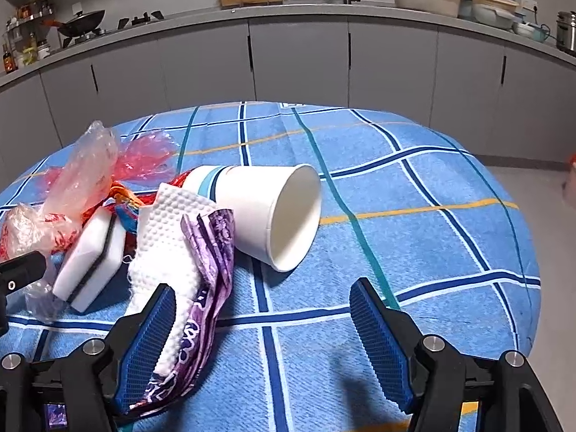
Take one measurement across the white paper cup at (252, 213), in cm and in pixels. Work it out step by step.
True size: about 5.9 cm
Endpoints: (251, 166), (253, 256)
Size in the image = sqrt((253 - 251)^2 + (256 - 166)^2) = 90 px
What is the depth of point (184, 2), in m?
1.551
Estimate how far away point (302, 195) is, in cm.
20.6
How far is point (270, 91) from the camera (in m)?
1.329
